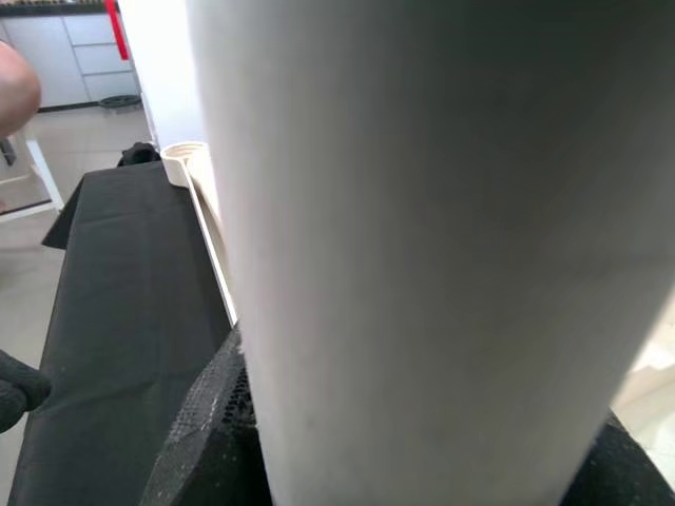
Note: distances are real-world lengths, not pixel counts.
Distance (point (x=637, y=58), point (x=75, y=425)) = 33.3cm.
larger camera distance point (x=370, y=372) or point (x=75, y=425) = Point (x=75, y=425).
dist point (x=177, y=430) to point (x=363, y=290) = 3.8cm.
point (x=637, y=58) depth value = 3.9cm.
point (x=370, y=372) to point (x=224, y=380) dist = 2.7cm.
viewer distance to point (x=363, y=290) = 4.9cm.
